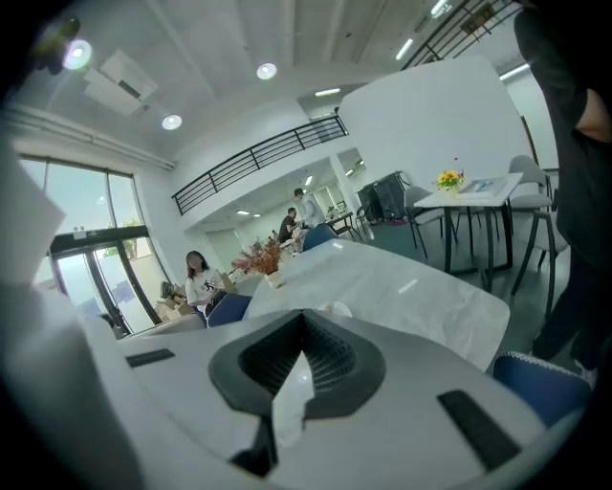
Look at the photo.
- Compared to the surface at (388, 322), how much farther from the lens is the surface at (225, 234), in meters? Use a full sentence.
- Relative to the surface at (388, 322), the surface at (225, 234) is further back by 5.50 meters.
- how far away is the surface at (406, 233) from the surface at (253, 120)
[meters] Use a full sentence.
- The actual distance between the surface at (253, 120) and the surface at (406, 233) is close to 5.40 meters.
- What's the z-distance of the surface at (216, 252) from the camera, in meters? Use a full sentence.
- As far as I can tell, the surface at (216, 252) is 5.00 meters from the camera.
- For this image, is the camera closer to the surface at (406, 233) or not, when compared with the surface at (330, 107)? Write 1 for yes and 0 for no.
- 1
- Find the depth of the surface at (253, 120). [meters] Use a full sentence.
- The surface at (253, 120) has a depth from the camera of 3.76 meters.
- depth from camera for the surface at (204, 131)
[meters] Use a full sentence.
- The distance between the lens and the surface at (204, 131) is 3.52 meters.
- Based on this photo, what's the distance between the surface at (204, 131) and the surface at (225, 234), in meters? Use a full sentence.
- The direct distance between the surface at (204, 131) and the surface at (225, 234) works out to 4.05 meters.
